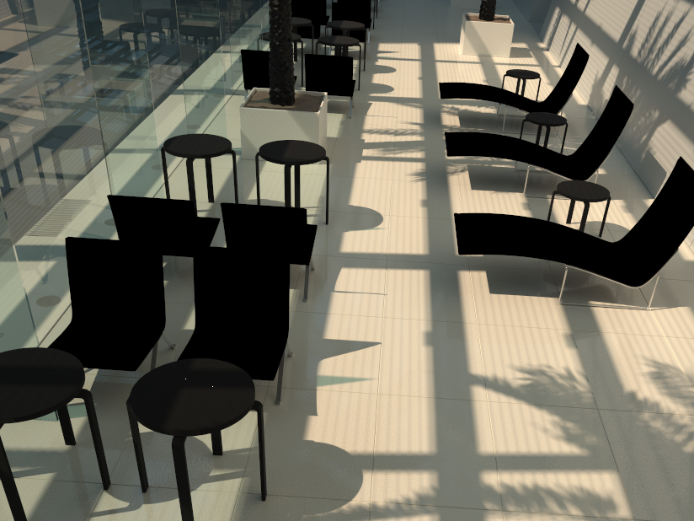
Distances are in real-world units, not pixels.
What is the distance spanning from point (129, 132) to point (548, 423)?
14.9 feet

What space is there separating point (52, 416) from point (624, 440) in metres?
3.96

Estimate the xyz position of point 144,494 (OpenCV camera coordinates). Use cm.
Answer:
(-124, 142, 437)

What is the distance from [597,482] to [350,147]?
6.83 meters

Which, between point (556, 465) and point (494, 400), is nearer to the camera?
point (556, 465)

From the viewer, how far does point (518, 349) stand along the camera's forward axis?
6002mm

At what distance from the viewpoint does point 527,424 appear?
16.7 ft

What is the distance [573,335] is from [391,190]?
354 cm

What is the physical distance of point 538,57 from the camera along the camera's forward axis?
16415 mm

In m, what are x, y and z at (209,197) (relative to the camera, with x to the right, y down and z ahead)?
(-1.53, -0.68, 8.53)

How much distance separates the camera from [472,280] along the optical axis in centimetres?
709

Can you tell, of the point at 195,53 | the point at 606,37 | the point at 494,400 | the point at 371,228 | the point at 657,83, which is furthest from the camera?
the point at 606,37

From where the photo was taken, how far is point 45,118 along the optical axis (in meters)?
5.97

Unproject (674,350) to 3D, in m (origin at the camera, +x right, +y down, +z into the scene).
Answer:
(2.77, 0.75, 6.07)

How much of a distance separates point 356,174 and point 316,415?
16.1 feet

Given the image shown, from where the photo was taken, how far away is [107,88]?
6916 mm

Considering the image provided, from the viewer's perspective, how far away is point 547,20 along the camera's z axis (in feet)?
59.5

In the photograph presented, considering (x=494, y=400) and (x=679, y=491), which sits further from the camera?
(x=494, y=400)

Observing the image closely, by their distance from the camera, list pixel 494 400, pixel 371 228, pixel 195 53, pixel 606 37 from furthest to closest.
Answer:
pixel 606 37
pixel 195 53
pixel 371 228
pixel 494 400

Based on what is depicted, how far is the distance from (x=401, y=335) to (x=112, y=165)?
10.6ft

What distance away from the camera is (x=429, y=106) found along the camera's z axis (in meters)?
12.6

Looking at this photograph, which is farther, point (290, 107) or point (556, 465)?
point (290, 107)

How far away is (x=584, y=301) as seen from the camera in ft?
22.3
